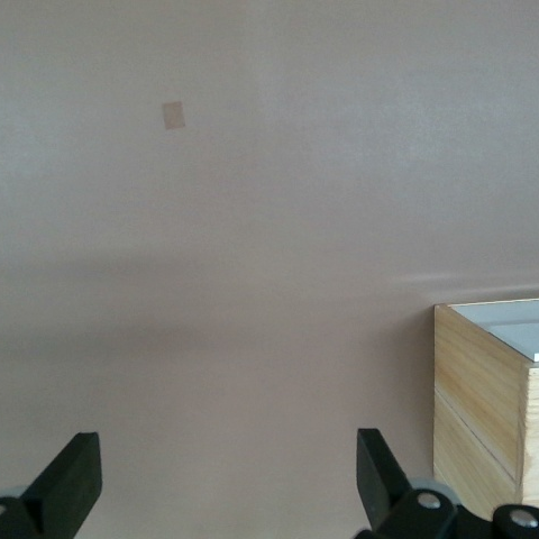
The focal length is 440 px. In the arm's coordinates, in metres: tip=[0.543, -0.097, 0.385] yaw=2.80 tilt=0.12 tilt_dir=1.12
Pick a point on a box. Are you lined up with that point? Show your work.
Box: at (502, 411)
Spot straight below the gripper: (254, 257)
Error right in the picture ~ 0.242 m
Error up in the picture ~ -0.128 m
Picture right, in the arm's axes = (cos(yaw), sin(yaw)) = (cos(2.80), sin(2.80)) = (-0.942, 0.335)
Picture up, in the arm's axes = (-sin(yaw), cos(yaw)) = (-0.335, -0.942)
Move = error right * picture right + error up * picture up = 0.242 * (-0.942, 0.335) + (-0.128) * (-0.335, -0.942) = (-0.185, 0.202) m
Goal = tip + move = (0.543, -0.097) + (-0.185, 0.202) = (0.358, 0.105) m
Distance to move = sqrt((-0.185)**2 + 0.202**2) = 0.274 m
Lined up (within 0.02 m)? 0.274 >= 0.02, so no
